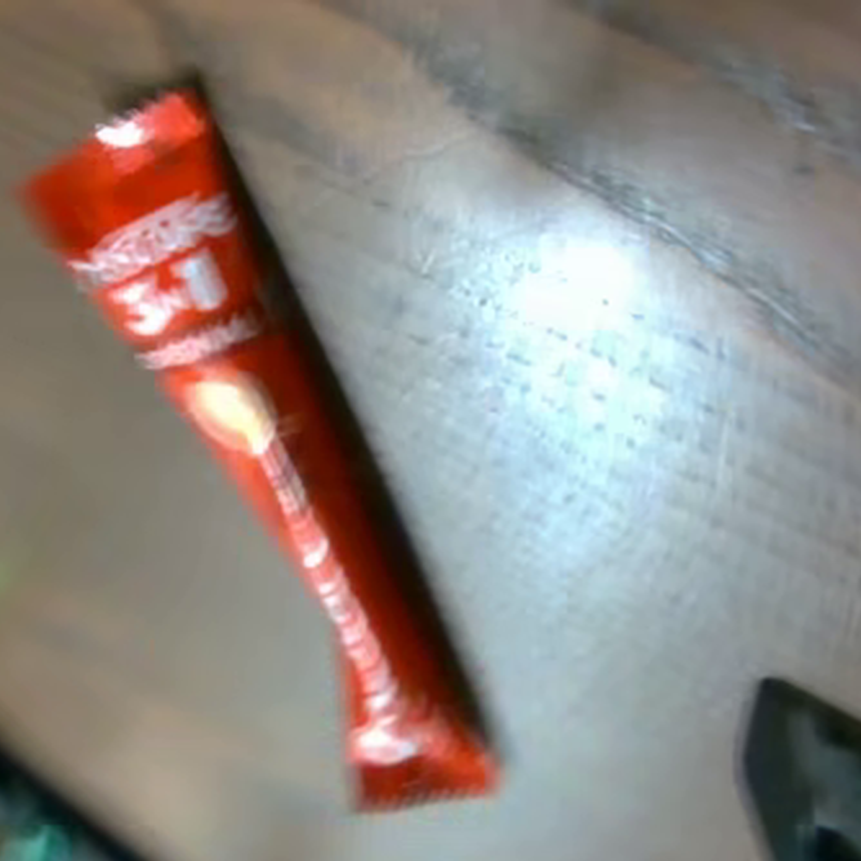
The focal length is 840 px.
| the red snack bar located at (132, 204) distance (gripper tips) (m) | 0.09 |
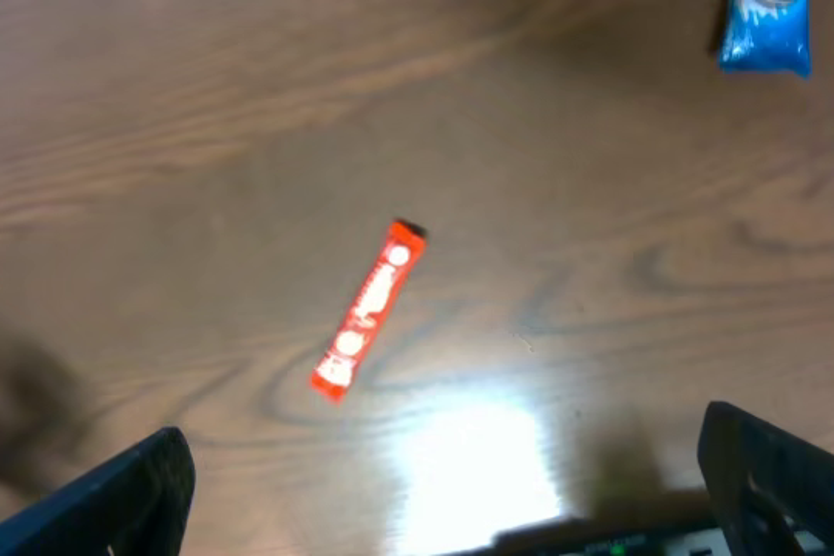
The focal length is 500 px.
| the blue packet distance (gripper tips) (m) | 0.38 |
